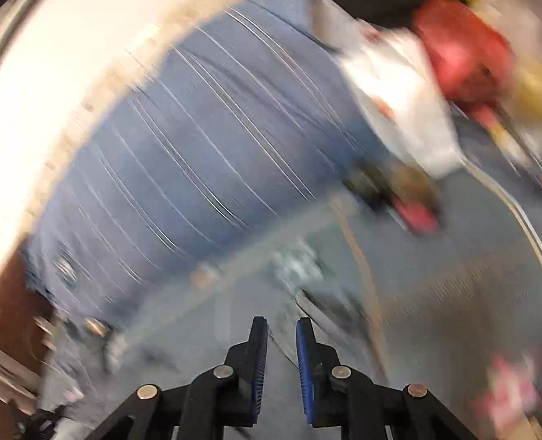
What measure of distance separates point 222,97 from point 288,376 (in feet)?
1.503

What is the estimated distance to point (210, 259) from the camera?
551 millimetres

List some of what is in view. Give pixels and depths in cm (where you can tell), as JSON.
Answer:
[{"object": "white bag", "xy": [396, 94], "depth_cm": 29.7}, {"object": "pale wall", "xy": [10, 114]}, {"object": "pants", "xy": [336, 320], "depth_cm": 27.9}, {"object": "blue plaid pillow", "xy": [201, 146], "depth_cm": 45.1}]

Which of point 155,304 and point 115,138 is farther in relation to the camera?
point 155,304

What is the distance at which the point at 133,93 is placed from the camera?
1.336 ft

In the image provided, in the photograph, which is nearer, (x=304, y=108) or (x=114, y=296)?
(x=304, y=108)

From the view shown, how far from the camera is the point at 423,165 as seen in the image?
34.3cm

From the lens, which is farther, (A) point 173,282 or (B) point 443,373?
(A) point 173,282

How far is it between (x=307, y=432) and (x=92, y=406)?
679 millimetres

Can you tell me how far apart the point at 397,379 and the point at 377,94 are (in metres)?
0.385

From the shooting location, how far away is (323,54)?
0.378m

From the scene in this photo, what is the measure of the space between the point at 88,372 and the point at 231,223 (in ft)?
2.149

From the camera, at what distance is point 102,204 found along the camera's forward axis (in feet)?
1.597

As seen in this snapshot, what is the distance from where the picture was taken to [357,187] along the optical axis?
0.325 metres

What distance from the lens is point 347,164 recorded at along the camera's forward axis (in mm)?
466

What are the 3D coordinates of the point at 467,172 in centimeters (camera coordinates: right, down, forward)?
(30.3, -8.8, 29.9)

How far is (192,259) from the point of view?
0.547 meters

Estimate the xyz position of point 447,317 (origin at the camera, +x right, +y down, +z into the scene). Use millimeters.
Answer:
(190, 98, 204)
